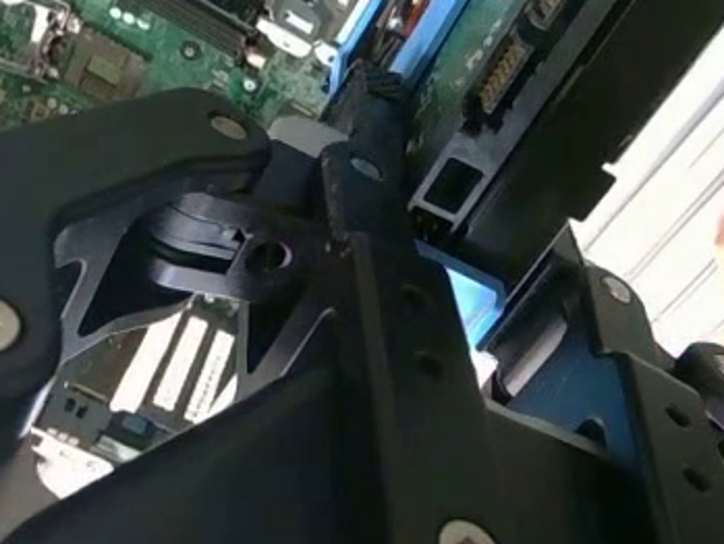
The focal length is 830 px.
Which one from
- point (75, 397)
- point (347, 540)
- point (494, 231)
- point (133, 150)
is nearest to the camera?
point (347, 540)

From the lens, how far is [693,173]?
1.635 ft

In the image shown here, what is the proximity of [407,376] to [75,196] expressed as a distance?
38 mm

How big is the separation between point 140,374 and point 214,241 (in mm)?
423

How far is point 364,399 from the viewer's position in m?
0.077

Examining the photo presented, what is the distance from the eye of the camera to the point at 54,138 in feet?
0.296

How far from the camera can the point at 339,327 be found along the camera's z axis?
8.9 cm

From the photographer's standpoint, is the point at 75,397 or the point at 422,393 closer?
the point at 422,393

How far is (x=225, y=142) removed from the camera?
10.4 cm

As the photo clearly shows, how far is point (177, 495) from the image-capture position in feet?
0.222

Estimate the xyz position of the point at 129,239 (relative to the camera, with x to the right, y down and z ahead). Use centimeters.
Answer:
(-2.8, -0.4, 10.1)

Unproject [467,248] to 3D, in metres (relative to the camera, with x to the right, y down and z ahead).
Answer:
(0.016, -0.004, 0.127)

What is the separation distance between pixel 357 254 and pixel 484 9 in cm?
5.4

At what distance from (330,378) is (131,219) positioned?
0.030m

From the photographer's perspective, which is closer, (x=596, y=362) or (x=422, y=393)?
(x=422, y=393)

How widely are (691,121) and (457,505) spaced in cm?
46.4

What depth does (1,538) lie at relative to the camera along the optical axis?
6.5 cm

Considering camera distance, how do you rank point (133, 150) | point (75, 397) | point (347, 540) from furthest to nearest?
1. point (75, 397)
2. point (133, 150)
3. point (347, 540)

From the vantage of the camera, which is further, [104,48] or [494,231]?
[104,48]

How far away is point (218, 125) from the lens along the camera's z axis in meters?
0.107

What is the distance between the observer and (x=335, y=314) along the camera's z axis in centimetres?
9.2

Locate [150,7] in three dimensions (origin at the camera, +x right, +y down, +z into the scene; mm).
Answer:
(-116, -146, 446)

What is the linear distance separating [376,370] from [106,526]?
27 millimetres
